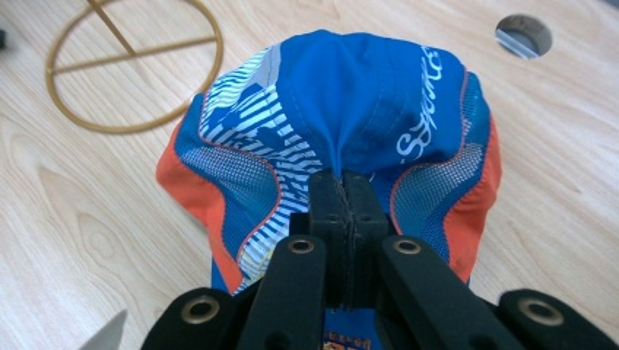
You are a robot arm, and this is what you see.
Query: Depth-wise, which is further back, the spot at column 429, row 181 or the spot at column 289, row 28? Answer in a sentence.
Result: Ranking the spot at column 429, row 181 and the spot at column 289, row 28 by depth, the farther comes out as the spot at column 289, row 28.
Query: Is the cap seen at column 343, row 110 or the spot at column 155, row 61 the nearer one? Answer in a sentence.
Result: Between the cap seen at column 343, row 110 and the spot at column 155, row 61, the one that comes first in depth is the cap seen at column 343, row 110.
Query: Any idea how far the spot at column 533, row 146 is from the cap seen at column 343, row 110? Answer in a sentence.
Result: In the real scene, the spot at column 533, row 146 and the cap seen at column 343, row 110 are separated by 0.210 meters, point to point.
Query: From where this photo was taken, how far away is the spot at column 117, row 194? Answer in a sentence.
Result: The distance between the lens and the spot at column 117, row 194 is 0.247 meters.
